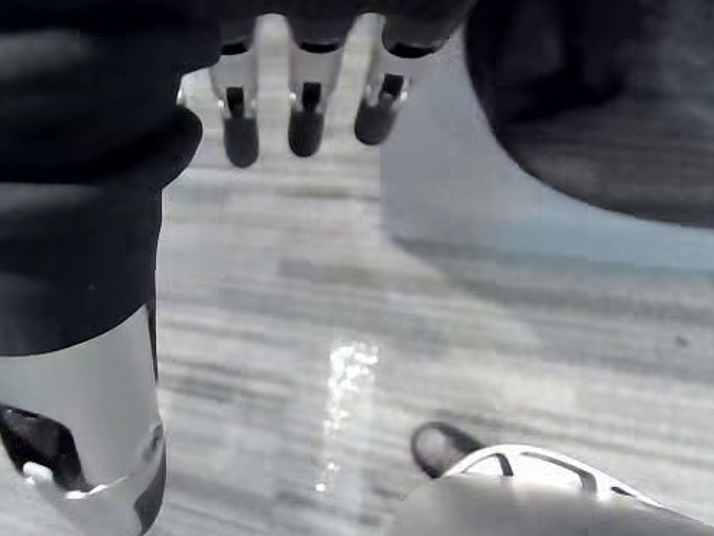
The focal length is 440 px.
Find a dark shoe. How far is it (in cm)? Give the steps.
Pixel: (441, 445)
Opposite edges: (414, 461), (460, 431)
Size in the image = √((460 − 414)² + (461 − 431)²) = 55 px
Physical size ≈ 6.5 cm
Distance from the camera = focal length × physical size ÷ size in the image = 440 × 6.5 ÷ 55 = 52.0 cm
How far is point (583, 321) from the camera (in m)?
0.525
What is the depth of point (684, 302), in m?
0.510
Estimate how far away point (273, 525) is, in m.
0.539
